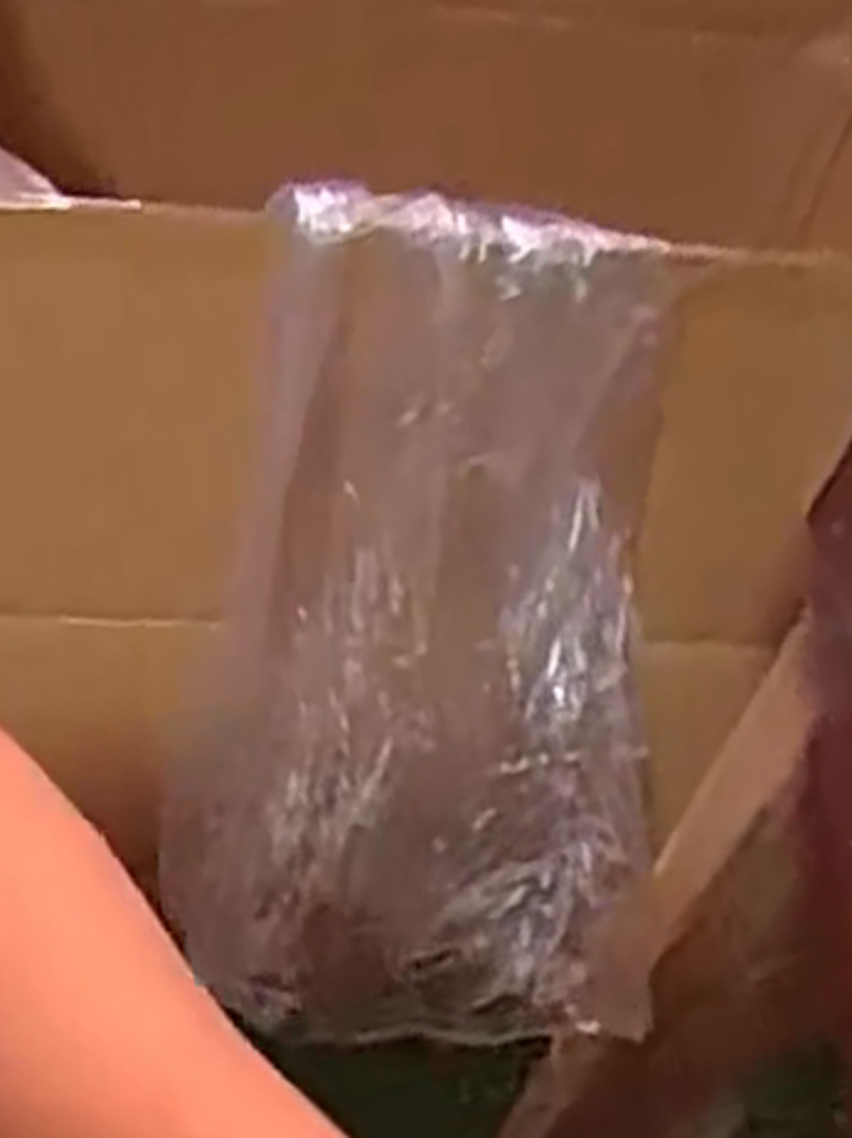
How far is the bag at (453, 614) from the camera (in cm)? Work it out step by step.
Endpoints: (431, 195), (386, 1043)
Actual span ≈ 33.5 cm
Span in pixels = √((431 - 386)² + (1043 - 195)²) = 849 px
Focal length ≈ 1680 px
Distance from the camera = focal length · actual span / span in pixels = 1680 · 33.5 / 849 = 66.3 cm
